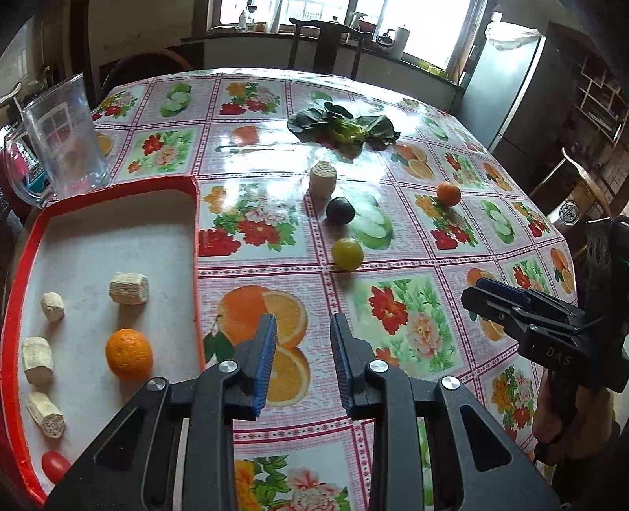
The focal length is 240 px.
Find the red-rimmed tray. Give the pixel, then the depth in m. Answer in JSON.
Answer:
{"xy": [118, 187], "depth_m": 0.179}

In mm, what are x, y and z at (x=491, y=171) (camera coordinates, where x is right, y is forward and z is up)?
(412, 385, 188)

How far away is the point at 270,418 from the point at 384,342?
0.332 feet

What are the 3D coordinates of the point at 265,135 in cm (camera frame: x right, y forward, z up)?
(-5.0, 29.9, 16.9)

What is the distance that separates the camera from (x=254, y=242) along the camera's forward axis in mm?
205

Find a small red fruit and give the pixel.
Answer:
(55, 466)

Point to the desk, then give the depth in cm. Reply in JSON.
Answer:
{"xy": [299, 220], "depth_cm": 22.7}

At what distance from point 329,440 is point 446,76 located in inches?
78.14

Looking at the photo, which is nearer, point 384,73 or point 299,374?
point 299,374

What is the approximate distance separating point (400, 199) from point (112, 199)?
1.067 ft

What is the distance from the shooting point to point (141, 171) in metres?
0.238

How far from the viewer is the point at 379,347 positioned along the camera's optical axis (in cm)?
16.9

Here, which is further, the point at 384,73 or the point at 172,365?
the point at 384,73

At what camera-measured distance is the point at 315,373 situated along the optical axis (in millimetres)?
152

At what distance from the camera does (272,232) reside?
214 mm

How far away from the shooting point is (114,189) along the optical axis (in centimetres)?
17.8

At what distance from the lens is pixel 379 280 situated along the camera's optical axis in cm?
20.4

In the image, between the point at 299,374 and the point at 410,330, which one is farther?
the point at 410,330

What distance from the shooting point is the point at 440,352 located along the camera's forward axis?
172 millimetres

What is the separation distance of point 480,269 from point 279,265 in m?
0.238
